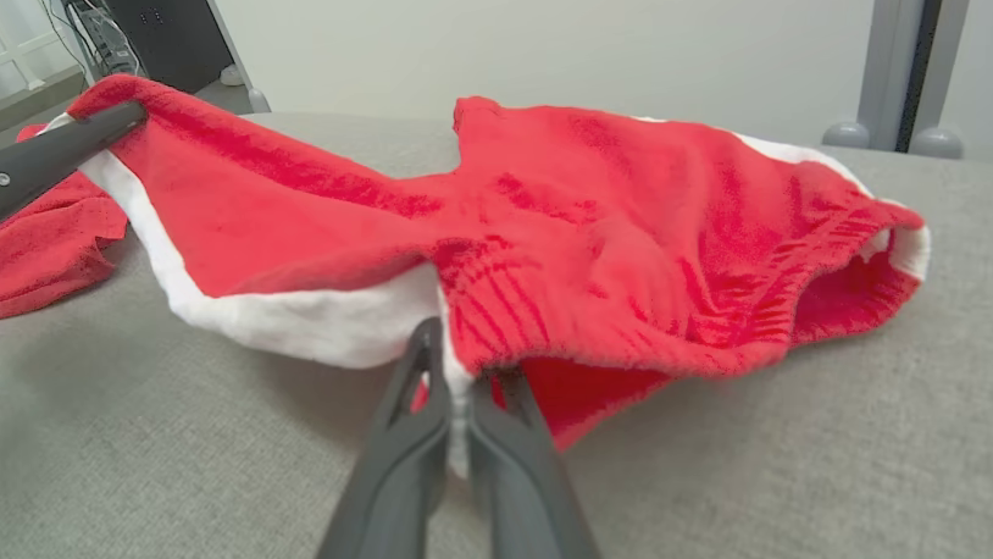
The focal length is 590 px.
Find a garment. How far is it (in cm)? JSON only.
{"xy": [580, 206], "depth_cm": 25.3}
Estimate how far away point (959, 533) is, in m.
0.14
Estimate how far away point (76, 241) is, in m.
0.36
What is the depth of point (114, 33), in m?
1.85
